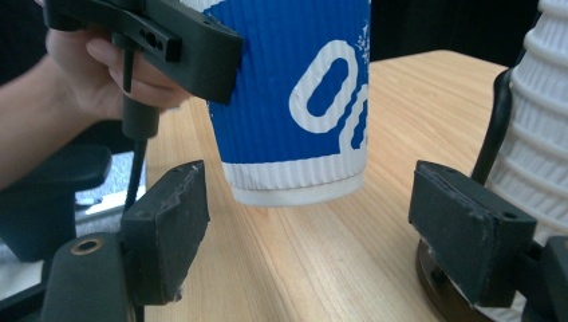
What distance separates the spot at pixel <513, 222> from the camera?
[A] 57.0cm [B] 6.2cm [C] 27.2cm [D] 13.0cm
B
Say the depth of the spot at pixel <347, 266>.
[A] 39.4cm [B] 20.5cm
B
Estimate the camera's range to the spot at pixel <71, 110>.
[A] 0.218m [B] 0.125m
A
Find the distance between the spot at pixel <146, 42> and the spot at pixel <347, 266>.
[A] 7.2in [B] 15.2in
A
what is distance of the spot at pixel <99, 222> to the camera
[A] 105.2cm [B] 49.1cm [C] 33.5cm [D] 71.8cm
A
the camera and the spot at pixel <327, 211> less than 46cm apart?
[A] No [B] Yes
B
